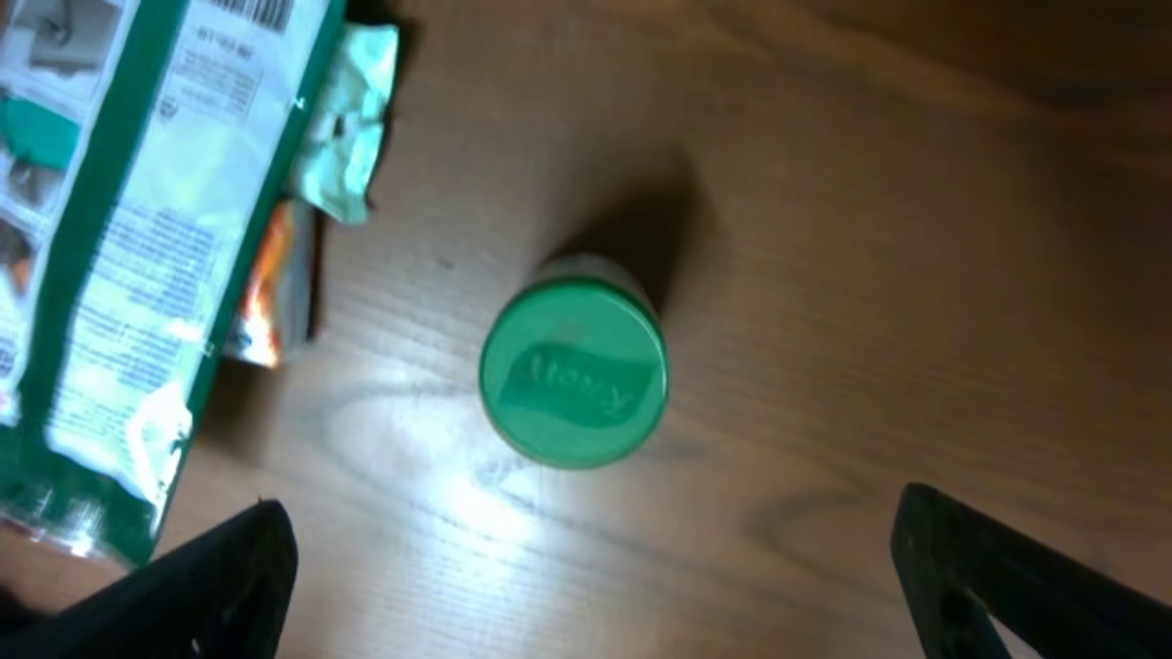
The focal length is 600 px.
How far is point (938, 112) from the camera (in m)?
0.26
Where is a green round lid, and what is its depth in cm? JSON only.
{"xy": [575, 350], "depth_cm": 19.3}
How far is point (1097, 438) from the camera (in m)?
0.29
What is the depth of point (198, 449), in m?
0.30
